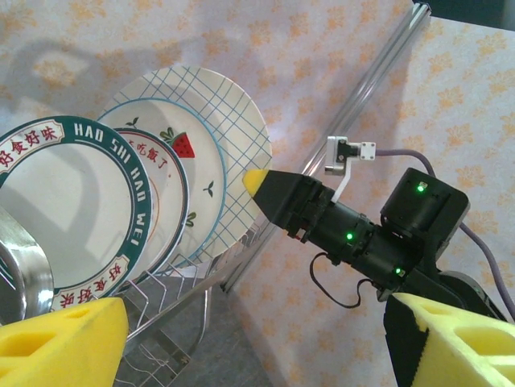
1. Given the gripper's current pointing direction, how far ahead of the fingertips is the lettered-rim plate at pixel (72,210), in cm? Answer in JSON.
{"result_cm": 17.8}
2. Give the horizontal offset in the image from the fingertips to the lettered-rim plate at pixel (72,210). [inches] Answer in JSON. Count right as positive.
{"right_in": -6.6}
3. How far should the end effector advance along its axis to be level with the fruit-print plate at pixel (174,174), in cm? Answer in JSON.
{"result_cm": 23.8}
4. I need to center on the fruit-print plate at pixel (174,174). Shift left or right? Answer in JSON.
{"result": "left"}
